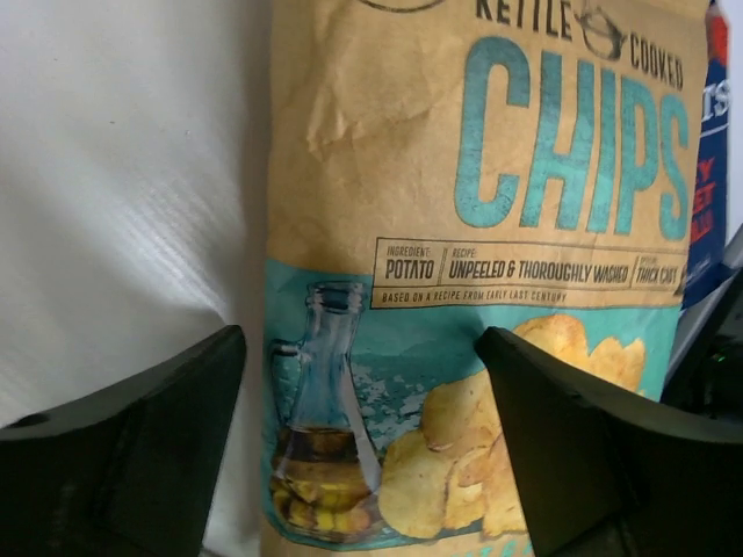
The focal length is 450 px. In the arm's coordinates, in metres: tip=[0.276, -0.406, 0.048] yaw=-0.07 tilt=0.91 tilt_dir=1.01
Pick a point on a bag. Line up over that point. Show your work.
Bag: pixel (483, 159)
Spot straight below the gripper: (367, 341)
Gap right in the picture ≈ 0.020 m
Gap up in the picture ≈ 0.057 m
Picture right, in the arm's axes = (cos(yaw), sin(yaw)) = (cos(-0.07), sin(-0.07)) = (0.998, -0.070)
Picture up, in the arm's axes = (-sin(yaw), cos(yaw)) = (0.070, 0.998)
Move = gap right * picture right + gap up * picture up = 0.020 * (0.998, -0.070) + 0.057 * (0.070, 0.998) = (0.024, 0.055) m
New position = tip + move = (0.276, -0.406) + (0.024, 0.055) = (0.300, -0.351) m
Length of the move = sqrt(0.024^2 + 0.055^2) = 0.060 m
Lined up before moving (within 0.02 m)? 0.060 >= 0.02, so no
